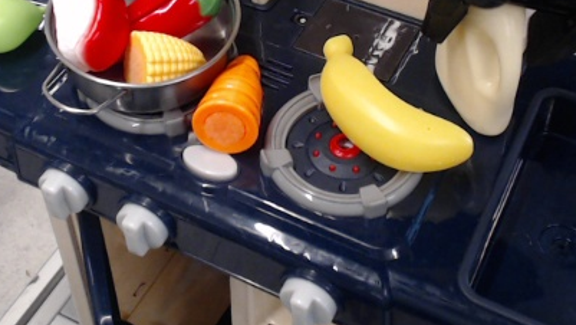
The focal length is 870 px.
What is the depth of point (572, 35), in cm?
38.5
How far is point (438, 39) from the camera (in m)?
0.408
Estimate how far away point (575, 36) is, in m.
0.386
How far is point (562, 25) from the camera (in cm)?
39.6
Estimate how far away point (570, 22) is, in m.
0.382
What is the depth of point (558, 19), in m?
0.402
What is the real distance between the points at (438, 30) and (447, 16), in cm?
1.6
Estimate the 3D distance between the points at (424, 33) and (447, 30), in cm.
1.4
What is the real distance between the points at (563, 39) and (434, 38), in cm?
5.8
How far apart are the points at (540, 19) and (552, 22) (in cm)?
1.4
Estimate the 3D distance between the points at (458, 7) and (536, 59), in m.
0.066
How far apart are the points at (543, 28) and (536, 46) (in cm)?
1.0
